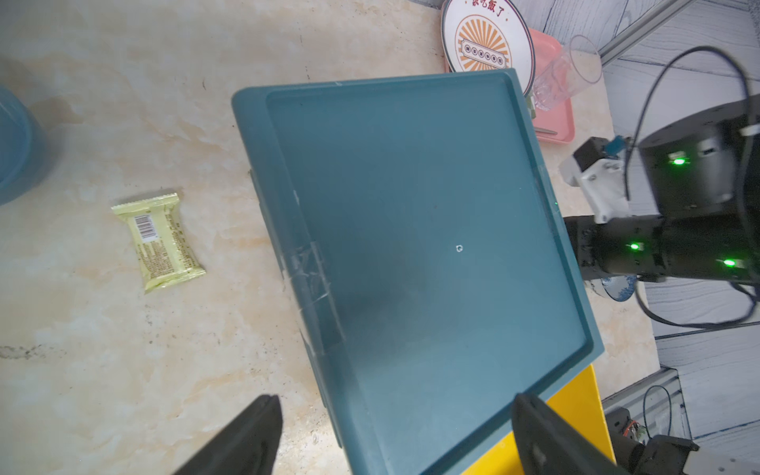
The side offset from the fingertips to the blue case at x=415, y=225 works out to 1.6 cm right.
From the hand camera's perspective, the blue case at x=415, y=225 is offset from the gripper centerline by 3.3 cm up.
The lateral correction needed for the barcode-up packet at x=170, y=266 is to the left.
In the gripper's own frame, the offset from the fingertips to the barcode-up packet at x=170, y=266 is 22.5 cm left, 4.9 cm down and 17.5 cm forward.
